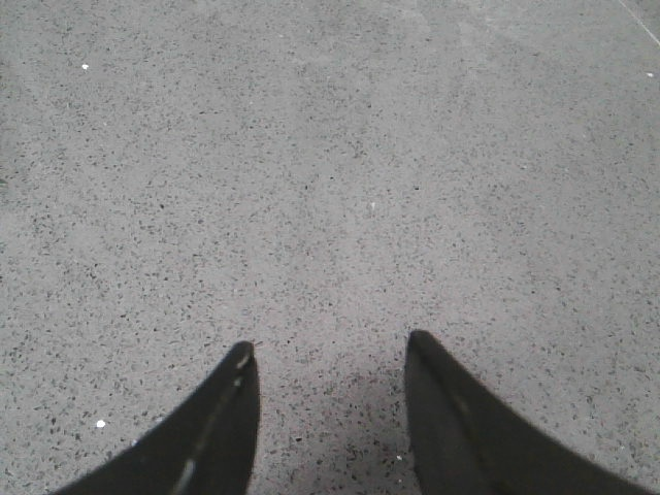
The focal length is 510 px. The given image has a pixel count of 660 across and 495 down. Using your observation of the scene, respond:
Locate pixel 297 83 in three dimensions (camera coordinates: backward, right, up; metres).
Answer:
(-0.399, -0.023, 0.120)

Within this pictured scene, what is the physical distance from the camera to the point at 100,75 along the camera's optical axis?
379 millimetres

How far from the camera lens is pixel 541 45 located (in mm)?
459

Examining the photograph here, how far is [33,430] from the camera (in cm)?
24.7

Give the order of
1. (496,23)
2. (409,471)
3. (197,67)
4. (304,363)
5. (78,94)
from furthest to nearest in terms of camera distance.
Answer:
(496,23)
(197,67)
(78,94)
(304,363)
(409,471)

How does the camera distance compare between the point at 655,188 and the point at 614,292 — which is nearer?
the point at 614,292

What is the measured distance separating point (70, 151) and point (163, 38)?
129 mm

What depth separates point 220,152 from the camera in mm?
352

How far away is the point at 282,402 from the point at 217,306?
0.066 metres

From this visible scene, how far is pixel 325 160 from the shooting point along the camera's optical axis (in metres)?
0.359

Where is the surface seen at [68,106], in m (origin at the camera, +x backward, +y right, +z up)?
(-0.359, -0.181, 0.090)

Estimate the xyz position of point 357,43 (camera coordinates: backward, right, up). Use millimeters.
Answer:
(-433, 26, 163)

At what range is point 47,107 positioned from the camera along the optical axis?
0.357 metres

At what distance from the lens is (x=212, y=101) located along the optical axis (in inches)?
14.87

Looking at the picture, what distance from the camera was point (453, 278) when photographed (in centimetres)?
31.9

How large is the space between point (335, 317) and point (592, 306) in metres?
0.162

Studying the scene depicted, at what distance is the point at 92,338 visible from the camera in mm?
274

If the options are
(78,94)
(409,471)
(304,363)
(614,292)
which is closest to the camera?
(409,471)

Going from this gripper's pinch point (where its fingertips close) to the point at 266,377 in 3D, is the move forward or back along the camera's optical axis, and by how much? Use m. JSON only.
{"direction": "forward", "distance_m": 0.156}

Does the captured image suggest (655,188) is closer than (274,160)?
No

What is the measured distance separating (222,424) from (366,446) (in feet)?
0.650

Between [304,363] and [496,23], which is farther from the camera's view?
[496,23]

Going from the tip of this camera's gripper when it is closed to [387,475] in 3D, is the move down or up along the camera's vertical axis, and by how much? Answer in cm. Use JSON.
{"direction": "down", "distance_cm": 8.7}

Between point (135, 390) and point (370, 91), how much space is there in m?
0.274

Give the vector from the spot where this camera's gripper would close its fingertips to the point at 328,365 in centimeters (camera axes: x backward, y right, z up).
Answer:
(-16.4, -0.2, -4.0)

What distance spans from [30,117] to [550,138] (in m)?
0.378

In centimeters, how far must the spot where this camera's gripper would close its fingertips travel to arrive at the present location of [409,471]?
16.9
